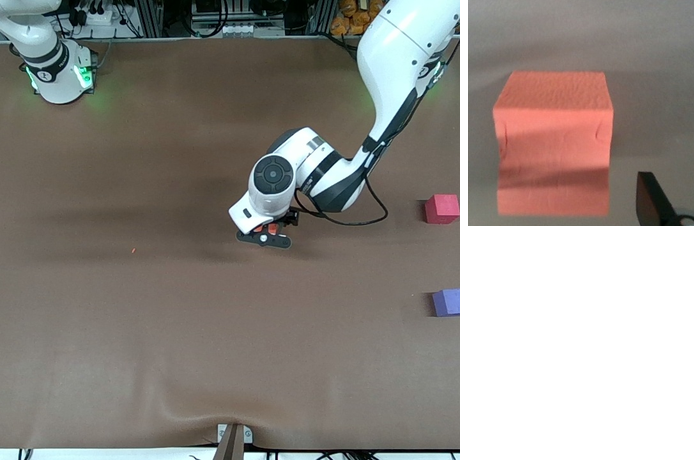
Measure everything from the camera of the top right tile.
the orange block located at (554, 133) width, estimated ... 2.1 in
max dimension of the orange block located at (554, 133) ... 3.2 in
